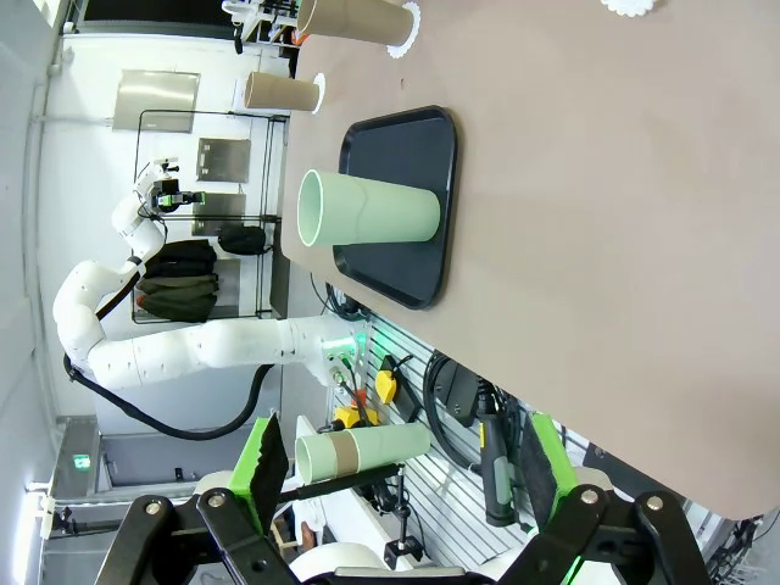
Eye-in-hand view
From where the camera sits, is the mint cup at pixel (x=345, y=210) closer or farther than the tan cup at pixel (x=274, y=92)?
closer

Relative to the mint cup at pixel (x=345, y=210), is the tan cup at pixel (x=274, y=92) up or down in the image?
up

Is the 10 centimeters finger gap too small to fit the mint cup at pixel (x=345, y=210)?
no

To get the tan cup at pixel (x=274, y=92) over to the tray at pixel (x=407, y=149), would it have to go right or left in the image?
right

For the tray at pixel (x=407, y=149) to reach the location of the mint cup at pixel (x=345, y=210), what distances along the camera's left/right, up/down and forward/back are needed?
left: 7.1 centimeters, down: 11.8 centimeters and back: 13.3 centimeters

